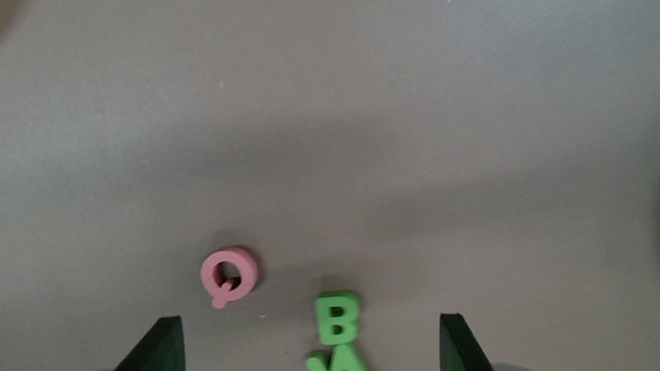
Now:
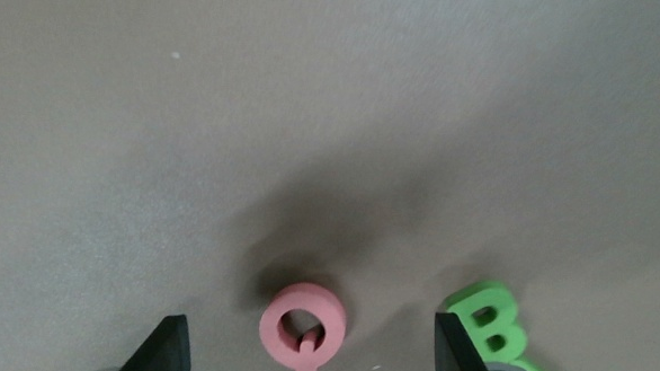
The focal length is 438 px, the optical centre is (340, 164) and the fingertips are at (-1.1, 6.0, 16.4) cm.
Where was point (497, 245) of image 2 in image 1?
[362, 273]
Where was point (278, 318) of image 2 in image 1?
[216, 263]
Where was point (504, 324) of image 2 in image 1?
[346, 320]
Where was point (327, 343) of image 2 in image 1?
[239, 289]
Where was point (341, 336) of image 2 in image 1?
[250, 288]
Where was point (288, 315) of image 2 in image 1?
[222, 264]
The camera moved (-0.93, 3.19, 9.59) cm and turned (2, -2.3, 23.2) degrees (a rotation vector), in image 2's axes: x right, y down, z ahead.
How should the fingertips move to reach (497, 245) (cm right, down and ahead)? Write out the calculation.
Match in image 1: (362, 273)
Lens distortion: small
Without the rotation = (362, 273) rotated by (-2, 2.3, -23.2) degrees = (424, 268)
Disparity in x = 424 − 497 = -73 px
Pixels from centre = 424 − 340 = 84 px
Depth = (focal length × move right − pixels from centre × move ahead) ÷ disparity = (438 × (-0.93) − 84 × 9.59) ÷ (-73) = (-407.34 − 805.56) ÷ (-73) = -1212.9 ÷ (-73) = 16.6 cm
Right of the camera = (x − centre x) × depth ÷ focal length = (497 − 340) × 16.6 ÷ 438 = 6.0 cm
Down from the camera = (y − centre y) × depth ÷ focal length = (245 − 164) × 16.6 ÷ 438 = 3.1 cm
Offset = (right, down, depth) − fingertips = (6.0, 3.1, 16.6) − (-1.1, 6.0, 16.4) = (7.1, -2.9, 0.2) cm
Would the fingertips close on that exact spot? no
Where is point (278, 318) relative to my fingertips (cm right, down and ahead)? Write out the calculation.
Match in image 1: (216, 263)
Lens distortion: small
Without the rotation = (216, 263) rotated by (-2, 2.3, -23.2) degrees = (285, 315)
Disparity in x = 285 − 278 = 7 px, too small to triangulate
Depth by eye ≈ 17.0 cm
Right of the camera = (x − centre x) × depth ÷ focal length = (278 − 340) × 17.0 ÷ 438 = -2.4 cm
Down from the camera = (y − centre y) × depth ÷ focal length = (318 − 164) × 17.0 ÷ 438 = 6.0 cm
Offset = (right, down, depth) − fingertips = (-2.4, 6.0, 17.0) − (-1.1, 6.0, 16.4) = (-1.3, 0.0, 0.6) cm
Would the fingertips close on that exact spot? maybe
